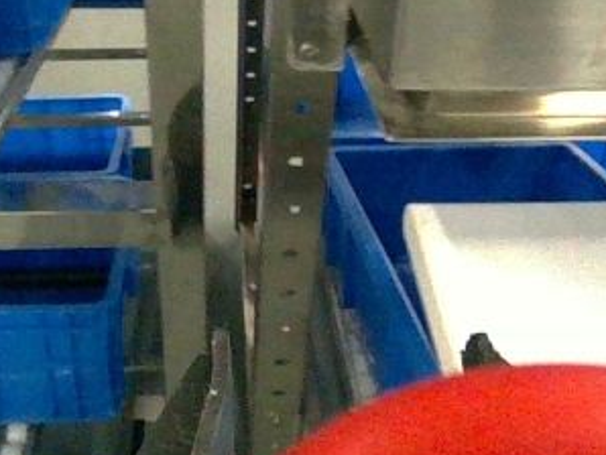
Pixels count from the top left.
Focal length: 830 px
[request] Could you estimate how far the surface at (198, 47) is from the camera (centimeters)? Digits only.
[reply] 55.2
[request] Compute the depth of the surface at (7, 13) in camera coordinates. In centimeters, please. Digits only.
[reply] 86.8
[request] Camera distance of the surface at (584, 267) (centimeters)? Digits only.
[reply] 52.4
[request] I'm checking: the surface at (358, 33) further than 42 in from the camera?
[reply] Nope.
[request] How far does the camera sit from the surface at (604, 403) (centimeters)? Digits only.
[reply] 7.0
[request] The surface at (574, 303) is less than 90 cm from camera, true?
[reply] Yep.
